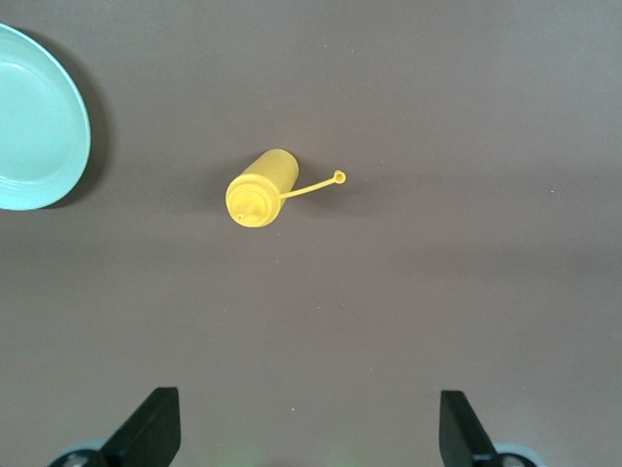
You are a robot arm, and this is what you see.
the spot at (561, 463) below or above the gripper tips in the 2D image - below
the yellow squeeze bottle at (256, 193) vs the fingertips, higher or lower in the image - higher
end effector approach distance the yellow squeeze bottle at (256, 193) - 21.7 centimeters
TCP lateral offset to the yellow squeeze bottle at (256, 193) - 5.9 centimeters to the left
